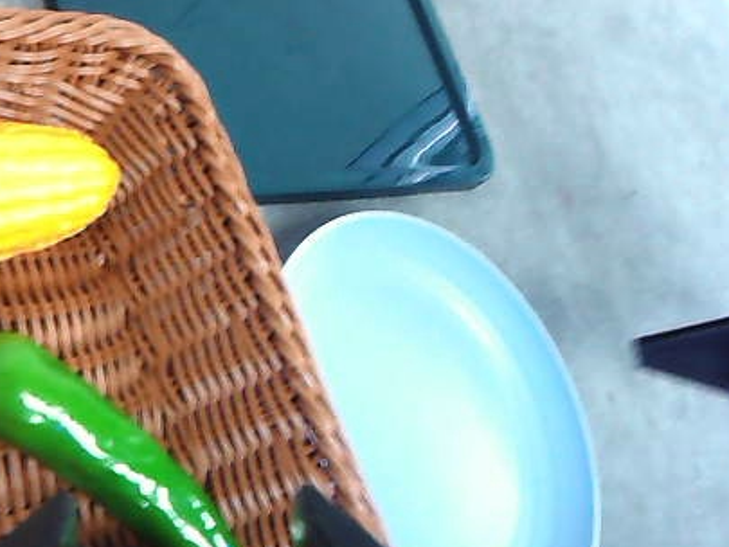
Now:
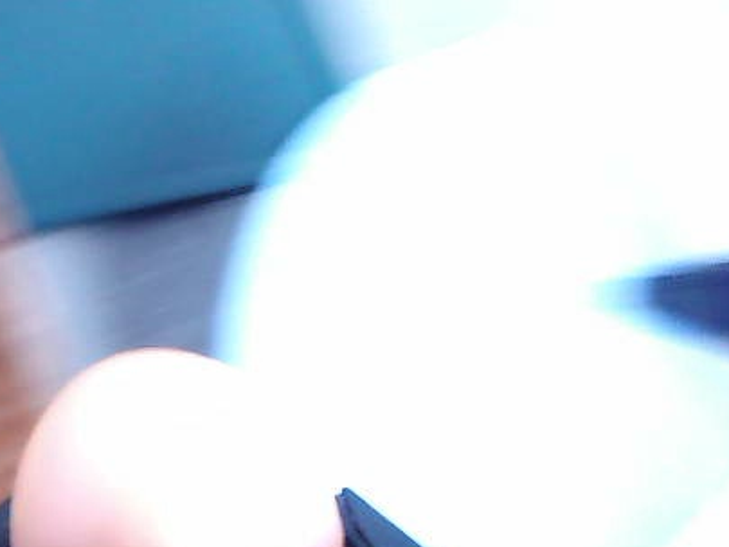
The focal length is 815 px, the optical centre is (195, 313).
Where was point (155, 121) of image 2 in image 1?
[323, 119]
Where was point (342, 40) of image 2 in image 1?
[465, 77]
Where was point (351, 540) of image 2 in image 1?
on the gripper
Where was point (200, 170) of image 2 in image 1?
[358, 167]
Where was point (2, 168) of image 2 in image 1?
hidden
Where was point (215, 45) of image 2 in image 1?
[368, 63]
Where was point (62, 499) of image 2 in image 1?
moved
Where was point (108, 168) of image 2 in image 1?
[288, 152]
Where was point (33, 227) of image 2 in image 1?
hidden
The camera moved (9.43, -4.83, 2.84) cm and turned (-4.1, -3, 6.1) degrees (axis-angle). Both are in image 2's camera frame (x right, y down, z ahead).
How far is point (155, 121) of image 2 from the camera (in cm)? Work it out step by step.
In image 1: (323, 119)
Lens distortion: small
Without the rotation = (323, 119) rotated by (4.1, 3, -6.1) degrees = (345, 39)
Disparity in x = 345 - 155 = 190 px
Pixels from centre = 345 - 195 = 150 px
Depth = (focal length * move right - pixels from centre * move ahead) / disparity = (815 * 9.43 - 150 * 2.84) / 190 = (7685.45 - 426) / 190 = 7259.45 / 190 = 38.2 cm
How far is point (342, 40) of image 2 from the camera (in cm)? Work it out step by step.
In image 1: (465, 77)
Lens distortion: small
Without the rotation = (465, 77) rotated by (4.1, 3, -6.1) degrees = (490, -24)
Disparity in x = 490 - 342 = 148 px
Pixels from centre = 490 - 195 = 295 px
Depth = (focal length * move right - pixels from centre * move ahead) / disparity = (815 * 9.43 - 295 * 2.84) / 148 = (7685.45 - 837.8) / 148 = 6847.65 / 148 = 46.3 cm
